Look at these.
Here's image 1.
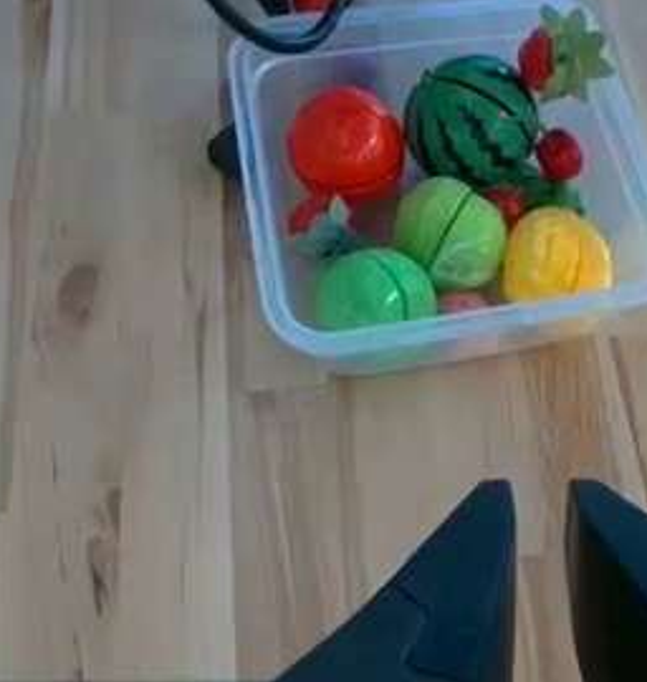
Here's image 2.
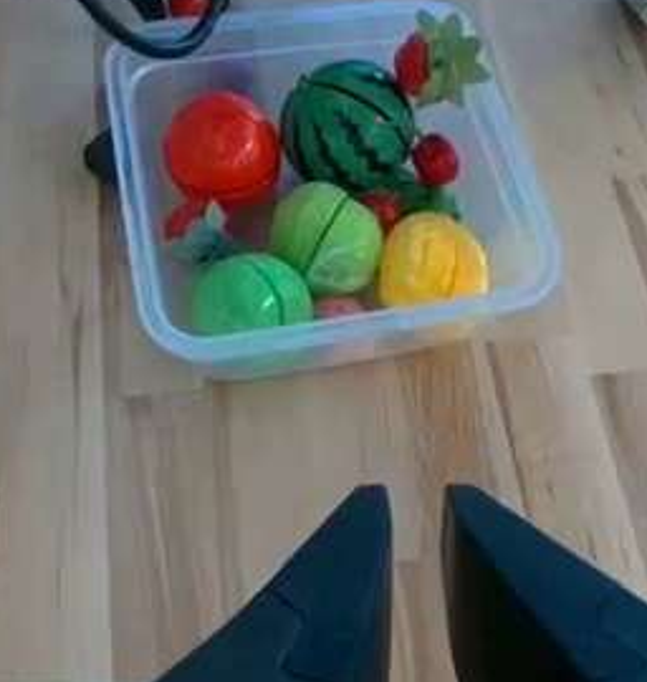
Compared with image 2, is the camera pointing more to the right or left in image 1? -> Left.
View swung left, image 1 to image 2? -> No.
